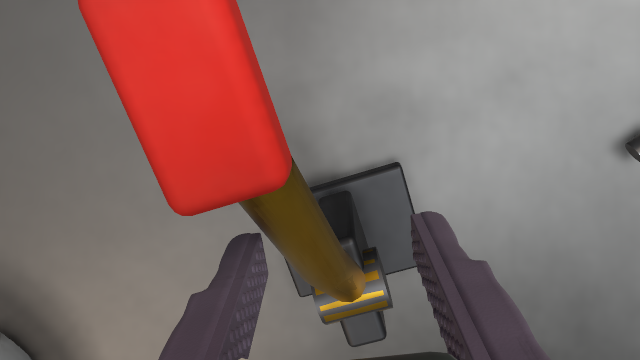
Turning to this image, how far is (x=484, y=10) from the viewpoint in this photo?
11.83 inches

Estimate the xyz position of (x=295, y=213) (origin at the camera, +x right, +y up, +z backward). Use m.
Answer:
(-0.008, -0.011, -0.150)

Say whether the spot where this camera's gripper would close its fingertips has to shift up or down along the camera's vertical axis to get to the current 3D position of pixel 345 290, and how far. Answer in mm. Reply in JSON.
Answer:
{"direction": "down", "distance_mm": 29}

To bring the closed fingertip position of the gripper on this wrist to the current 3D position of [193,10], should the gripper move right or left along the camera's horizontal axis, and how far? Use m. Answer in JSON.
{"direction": "left", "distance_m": 0.031}

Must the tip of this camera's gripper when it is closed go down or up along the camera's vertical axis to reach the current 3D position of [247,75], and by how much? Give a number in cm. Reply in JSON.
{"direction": "up", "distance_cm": 4.5}

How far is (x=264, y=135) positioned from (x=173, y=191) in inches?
0.96

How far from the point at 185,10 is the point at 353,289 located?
0.170m

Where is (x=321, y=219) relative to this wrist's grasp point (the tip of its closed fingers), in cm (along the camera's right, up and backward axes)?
(-0.6, 0.9, -0.2)

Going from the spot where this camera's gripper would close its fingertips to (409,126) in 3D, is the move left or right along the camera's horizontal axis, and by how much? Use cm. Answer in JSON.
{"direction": "right", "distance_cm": 5.5}

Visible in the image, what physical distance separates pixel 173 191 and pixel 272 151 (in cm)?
2.4

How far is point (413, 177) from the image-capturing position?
1.108ft

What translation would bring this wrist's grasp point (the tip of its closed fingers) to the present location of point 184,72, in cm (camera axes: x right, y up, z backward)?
(-3.4, 4.5, 6.9)

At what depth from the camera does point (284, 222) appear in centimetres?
15.1

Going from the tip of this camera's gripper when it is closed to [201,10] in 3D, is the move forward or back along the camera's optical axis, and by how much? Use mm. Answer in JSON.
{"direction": "back", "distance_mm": 73}

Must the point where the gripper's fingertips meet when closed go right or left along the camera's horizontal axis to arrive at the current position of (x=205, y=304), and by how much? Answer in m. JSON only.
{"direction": "left", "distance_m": 0.036}

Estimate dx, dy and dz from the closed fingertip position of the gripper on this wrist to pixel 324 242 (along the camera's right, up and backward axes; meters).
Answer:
(-0.005, 0.000, -0.008)

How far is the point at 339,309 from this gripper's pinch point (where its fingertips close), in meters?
0.108

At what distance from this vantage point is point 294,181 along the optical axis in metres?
0.143

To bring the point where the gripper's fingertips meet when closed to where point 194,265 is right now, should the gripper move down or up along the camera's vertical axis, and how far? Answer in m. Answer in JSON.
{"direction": "down", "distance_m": 0.043}

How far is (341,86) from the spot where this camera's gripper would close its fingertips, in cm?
17.4
